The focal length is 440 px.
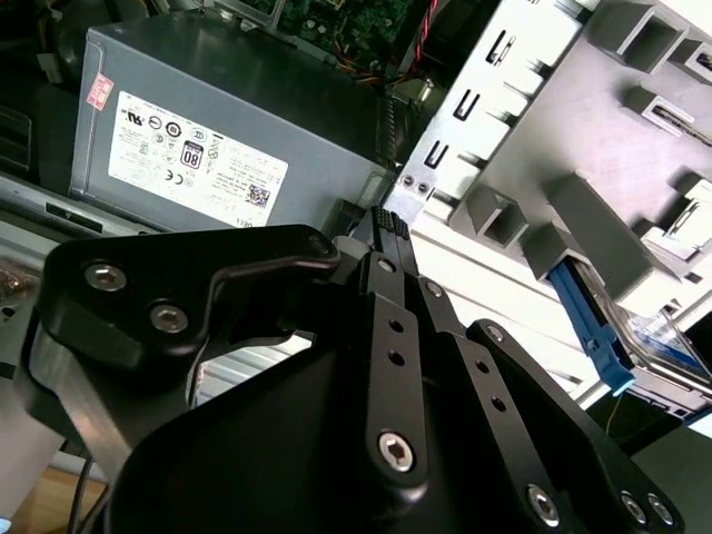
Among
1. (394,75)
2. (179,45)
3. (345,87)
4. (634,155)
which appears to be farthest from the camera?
(634,155)

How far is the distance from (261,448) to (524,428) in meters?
0.048

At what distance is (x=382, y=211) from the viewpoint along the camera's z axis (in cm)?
16.2

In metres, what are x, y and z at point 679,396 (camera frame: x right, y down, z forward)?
(0.204, 0.083, 0.274)

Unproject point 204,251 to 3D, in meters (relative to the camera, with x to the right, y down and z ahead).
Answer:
(-0.031, -0.003, 0.092)

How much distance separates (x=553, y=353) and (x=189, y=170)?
0.415 m

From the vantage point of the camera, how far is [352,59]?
0.300m

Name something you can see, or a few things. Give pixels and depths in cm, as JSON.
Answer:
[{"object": "disk", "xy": [651, 339], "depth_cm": 29.9}]

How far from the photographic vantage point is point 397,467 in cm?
6.2

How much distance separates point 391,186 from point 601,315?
197 mm

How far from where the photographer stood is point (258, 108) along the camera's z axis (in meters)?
0.187

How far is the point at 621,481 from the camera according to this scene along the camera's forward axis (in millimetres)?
81

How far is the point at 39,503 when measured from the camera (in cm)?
94.1

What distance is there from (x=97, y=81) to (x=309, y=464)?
0.622ft

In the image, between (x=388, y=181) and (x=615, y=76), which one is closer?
(x=388, y=181)

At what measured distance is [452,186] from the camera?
0.370m

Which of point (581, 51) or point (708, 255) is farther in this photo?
point (708, 255)

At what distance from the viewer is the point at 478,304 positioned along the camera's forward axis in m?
0.438
